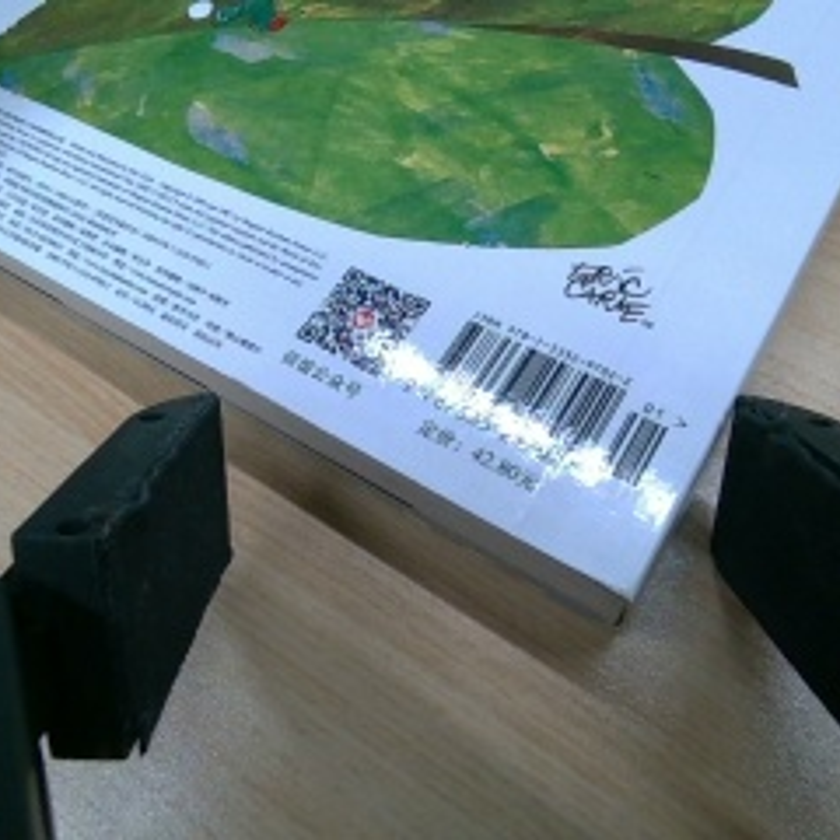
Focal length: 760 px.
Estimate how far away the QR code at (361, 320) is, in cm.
12.1
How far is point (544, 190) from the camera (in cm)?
12.3
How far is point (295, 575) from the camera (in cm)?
11.2
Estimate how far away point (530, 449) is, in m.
0.103
